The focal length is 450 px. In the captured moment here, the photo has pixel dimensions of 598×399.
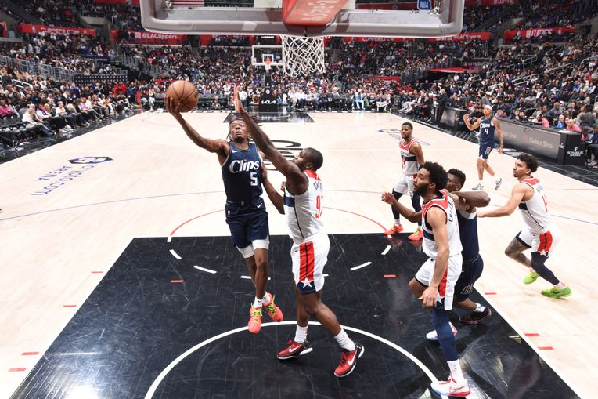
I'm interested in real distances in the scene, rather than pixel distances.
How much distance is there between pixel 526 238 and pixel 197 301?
11.7 feet

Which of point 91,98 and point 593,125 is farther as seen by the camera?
point 91,98

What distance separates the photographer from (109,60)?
3022 centimetres

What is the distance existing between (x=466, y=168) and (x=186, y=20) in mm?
7706

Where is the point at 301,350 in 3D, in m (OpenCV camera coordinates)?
(0.02, 1.27, 3.78)

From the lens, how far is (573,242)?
6396mm

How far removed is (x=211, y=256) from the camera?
19.0 ft

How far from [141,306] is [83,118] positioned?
1537 cm

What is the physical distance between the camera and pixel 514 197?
174 inches

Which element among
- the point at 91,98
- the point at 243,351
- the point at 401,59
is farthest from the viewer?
the point at 401,59

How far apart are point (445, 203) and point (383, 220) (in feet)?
13.4

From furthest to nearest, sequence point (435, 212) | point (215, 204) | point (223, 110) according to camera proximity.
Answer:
point (223, 110), point (215, 204), point (435, 212)

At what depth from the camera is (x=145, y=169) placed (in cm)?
1076

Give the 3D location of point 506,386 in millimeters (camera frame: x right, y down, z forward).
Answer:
(1597, 1443, 3453)

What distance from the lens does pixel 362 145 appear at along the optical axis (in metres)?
14.3

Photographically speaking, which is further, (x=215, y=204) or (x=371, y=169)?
(x=371, y=169)

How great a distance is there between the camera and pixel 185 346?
3930 millimetres

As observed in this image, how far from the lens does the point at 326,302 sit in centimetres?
467

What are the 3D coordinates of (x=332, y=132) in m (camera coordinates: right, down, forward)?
(1.26, -2.56, 16.99)

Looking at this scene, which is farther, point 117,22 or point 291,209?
point 117,22

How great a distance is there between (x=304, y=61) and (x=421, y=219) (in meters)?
10.4

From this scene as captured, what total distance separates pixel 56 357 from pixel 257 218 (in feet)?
6.72

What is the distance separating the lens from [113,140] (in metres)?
14.6
